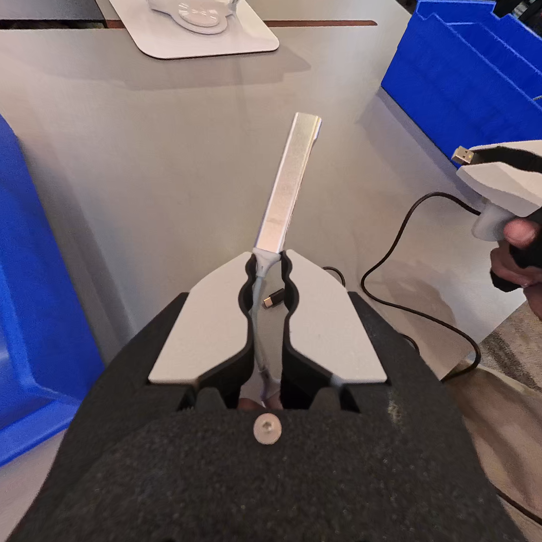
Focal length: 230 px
lens-to-slim silver USB hub at (288, 187) distance: 12.8cm
distance camera to the spot at pixel (163, 385): 6.2cm
the spot at pixel (460, 86) camera depth: 31.0cm
depth to the spot at pixel (374, 50): 45.1cm
the spot at pixel (213, 157) camera depth: 26.6cm
the spot at pixel (164, 205) camera depth: 23.1cm
the spot at pixel (107, 138) depth estimate: 24.6cm
true distance the spot at pixel (163, 385) to the slim silver USB hub at (288, 187): 11.0cm
